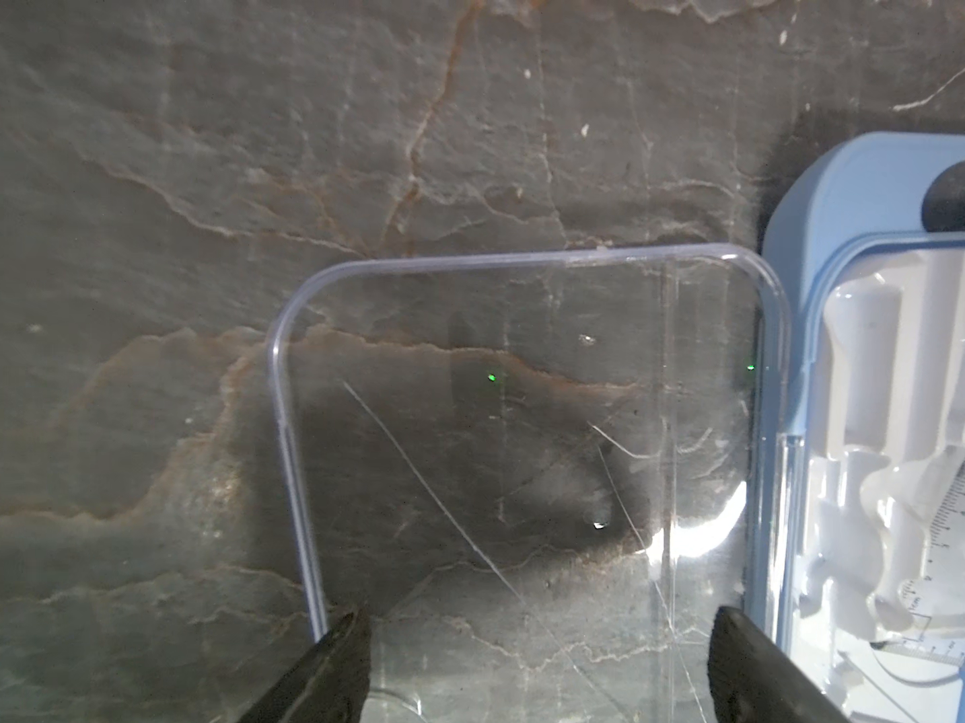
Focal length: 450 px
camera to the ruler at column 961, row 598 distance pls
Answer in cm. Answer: 12.4
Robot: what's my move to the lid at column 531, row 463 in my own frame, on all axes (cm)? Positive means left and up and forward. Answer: [0.2, 2.8, 2.2]
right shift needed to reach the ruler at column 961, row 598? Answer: Yes.
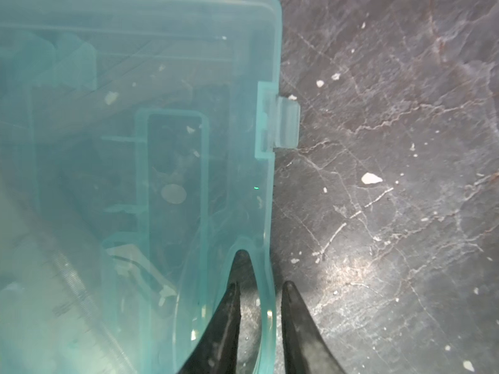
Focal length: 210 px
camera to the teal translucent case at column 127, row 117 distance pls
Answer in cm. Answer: 9.0
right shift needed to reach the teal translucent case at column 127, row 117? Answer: No.
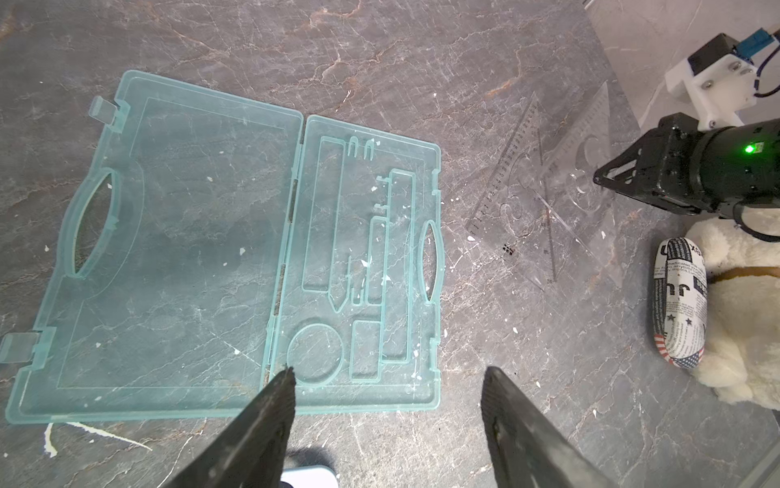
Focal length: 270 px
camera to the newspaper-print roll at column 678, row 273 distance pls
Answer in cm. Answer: 34.7
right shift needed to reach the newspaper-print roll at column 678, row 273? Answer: Yes.
